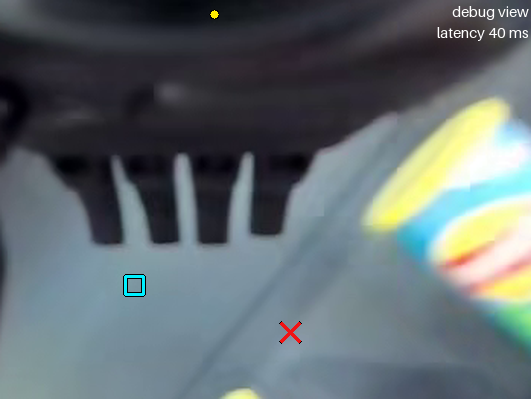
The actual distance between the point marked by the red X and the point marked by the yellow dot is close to 33.3cm.
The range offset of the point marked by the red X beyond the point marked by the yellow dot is 30.8cm.
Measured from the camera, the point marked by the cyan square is 36.3cm away.
